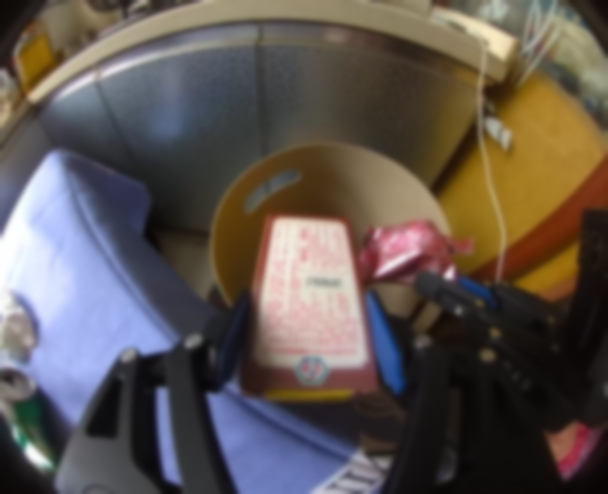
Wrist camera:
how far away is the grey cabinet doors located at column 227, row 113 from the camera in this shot About 363 mm
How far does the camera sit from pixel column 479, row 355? About 62 mm
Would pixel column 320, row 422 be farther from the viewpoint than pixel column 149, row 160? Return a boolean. False
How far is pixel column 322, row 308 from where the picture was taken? About 109 mm
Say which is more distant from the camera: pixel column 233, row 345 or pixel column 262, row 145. Pixel column 262, row 145
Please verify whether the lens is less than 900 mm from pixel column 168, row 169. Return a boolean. True
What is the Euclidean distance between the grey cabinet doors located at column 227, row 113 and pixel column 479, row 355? About 457 mm
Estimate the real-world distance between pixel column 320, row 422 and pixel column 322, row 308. About 65 mm
